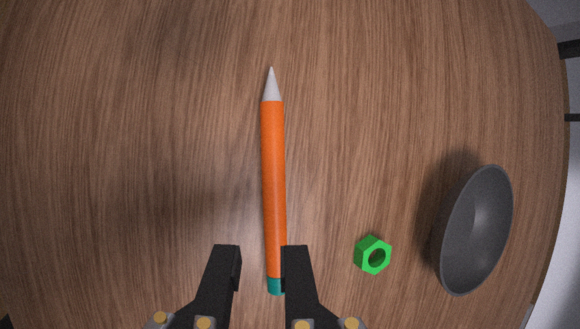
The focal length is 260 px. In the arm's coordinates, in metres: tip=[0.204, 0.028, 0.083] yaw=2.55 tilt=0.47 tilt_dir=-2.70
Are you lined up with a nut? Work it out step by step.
Nut: at (377, 259)
Going straight down, the gripper lands at: (244, 215)
Error right in the image ≈ 0.100 m
Error up in the image ≈ -0.045 m
Image right, in the arm's axes = (cos(yaw), sin(yaw)) = (cos(2.55), sin(2.55)) = (-0.830, 0.558)
Image up, in the arm's axes = (-sin(yaw), cos(yaw)) = (-0.558, -0.830)
Move = error right * image right + error up * image up = 0.100 * (-0.830, 0.558) + (-0.045) * (-0.558, -0.830) = (-0.058, 0.093) m
Target = tip + move = (0.204, 0.028) + (-0.058, 0.093) = (0.146, 0.121) m
Length of the move = sqrt((-0.058)^2 + 0.093^2) = 0.110 m
Lined up (within 0.02 m)? 0.110 >= 0.02, so no
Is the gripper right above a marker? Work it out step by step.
Marker: at (273, 180)
Going straight down, the gripper lands at: (244, 215)
Error right in the image ≈ 0.016 m
Error up in the image ≈ 0.024 m
Image right, in the arm's axes = (cos(yaw), sin(yaw)) = (cos(2.55), sin(2.55)) = (-0.830, 0.558)
Image up, in the arm's axes = (-sin(yaw), cos(yaw)) = (-0.558, -0.830)
Move = error right * image right + error up * image up = 0.016 * (-0.830, 0.558) + 0.024 * (-0.558, -0.830) = (-0.027, -0.011) m
Target = tip + move = (0.204, 0.028) + (-0.027, -0.011) = (0.177, 0.017) m
Length of the move = sqrt((-0.027)^2 + (-0.011)^2) = 0.029 m
Lined up (within 0.02 m)? 0.029 >= 0.02, so no
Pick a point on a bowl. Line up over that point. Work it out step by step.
Bowl: at (472, 229)
Going straight down, the gripper lands at: (244, 215)
Error right in the image ≈ 0.230 m
Error up in the image ≈ -0.043 m
Image right, in the arm's axes = (cos(yaw), sin(yaw)) = (cos(2.55), sin(2.55)) = (-0.830, 0.558)
Image up, in the arm's axes = (-sin(yaw), cos(yaw)) = (-0.558, -0.830)
Move = error right * image right + error up * image up = 0.230 * (-0.830, 0.558) + (-0.043) * (-0.558, -0.830) = (-0.167, 0.164) m
Target = tip + move = (0.204, 0.028) + (-0.167, 0.164) = (0.037, 0.192) m
Length of the move = sqrt((-0.167)^2 + 0.164^2) = 0.234 m
Lined up before moving (within 0.02 m)? 0.234 >= 0.02, so no
